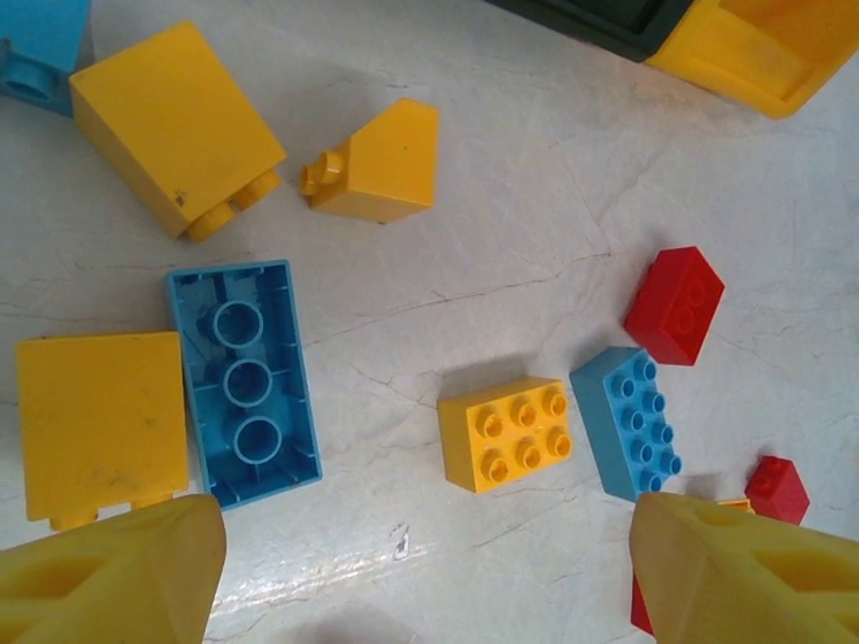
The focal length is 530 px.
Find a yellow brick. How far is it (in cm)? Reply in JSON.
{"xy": [505, 432], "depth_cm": 19.0}
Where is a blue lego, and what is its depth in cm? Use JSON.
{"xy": [622, 403], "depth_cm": 22.8}
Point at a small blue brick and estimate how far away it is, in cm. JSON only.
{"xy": [43, 32], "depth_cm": 11.0}
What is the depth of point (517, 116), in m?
0.22
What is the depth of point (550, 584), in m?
0.23
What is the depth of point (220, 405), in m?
0.15
